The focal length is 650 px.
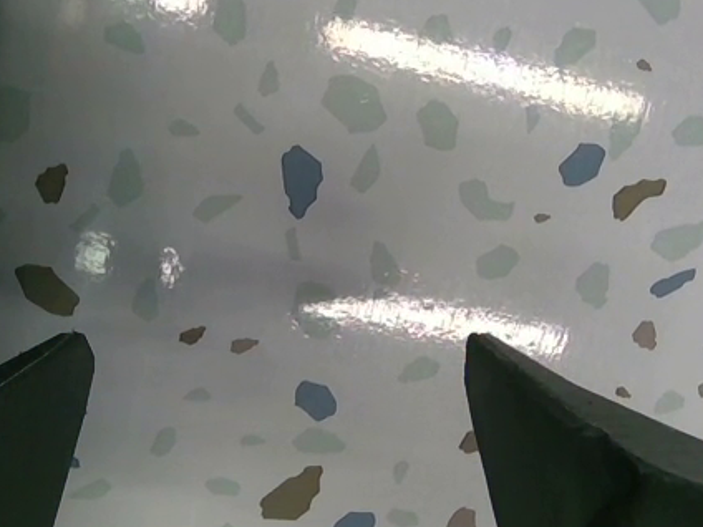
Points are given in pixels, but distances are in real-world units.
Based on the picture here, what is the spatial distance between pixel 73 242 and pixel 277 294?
0.064 meters

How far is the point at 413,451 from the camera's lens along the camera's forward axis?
227 millimetres

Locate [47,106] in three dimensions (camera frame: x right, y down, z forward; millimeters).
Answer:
(-88, -45, 179)

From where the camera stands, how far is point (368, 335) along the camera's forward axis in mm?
213

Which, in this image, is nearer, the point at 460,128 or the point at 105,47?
the point at 105,47

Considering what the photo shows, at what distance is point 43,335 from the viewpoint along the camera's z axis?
0.197 meters

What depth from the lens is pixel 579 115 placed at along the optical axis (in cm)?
20.3

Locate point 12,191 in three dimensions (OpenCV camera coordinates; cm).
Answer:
(-10.0, -2.1, 18.4)

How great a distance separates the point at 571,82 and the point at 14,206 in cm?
17.3

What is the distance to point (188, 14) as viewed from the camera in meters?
0.178

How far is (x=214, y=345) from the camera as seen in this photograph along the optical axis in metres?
0.206

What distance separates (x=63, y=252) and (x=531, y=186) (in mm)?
146

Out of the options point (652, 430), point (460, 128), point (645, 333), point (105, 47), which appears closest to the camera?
point (652, 430)

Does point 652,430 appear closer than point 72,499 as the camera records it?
Yes

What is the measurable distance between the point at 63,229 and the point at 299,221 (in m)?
0.071

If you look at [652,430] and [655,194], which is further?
[655,194]

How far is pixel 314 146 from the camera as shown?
0.193 metres

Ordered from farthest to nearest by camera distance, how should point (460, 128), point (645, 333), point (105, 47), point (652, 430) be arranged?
point (645, 333), point (460, 128), point (105, 47), point (652, 430)

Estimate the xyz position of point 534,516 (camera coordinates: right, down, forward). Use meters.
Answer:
(0.030, 0.041, 0.108)

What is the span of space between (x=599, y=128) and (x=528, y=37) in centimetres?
3.7

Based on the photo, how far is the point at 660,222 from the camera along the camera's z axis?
217 millimetres

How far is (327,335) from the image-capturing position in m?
0.210

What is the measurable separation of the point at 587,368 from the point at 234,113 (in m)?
0.146
